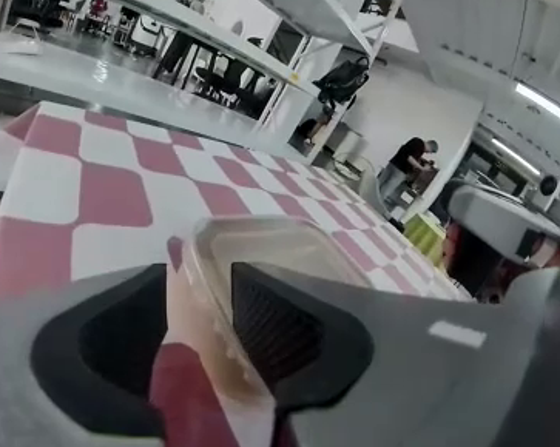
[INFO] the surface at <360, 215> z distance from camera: 611 mm
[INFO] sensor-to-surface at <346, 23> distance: 1041 mm
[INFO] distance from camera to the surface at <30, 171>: 117 mm
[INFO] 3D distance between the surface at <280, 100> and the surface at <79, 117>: 1964 mm
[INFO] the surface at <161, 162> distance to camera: 261 mm
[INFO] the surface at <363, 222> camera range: 581 mm
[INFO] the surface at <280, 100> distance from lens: 1906 mm
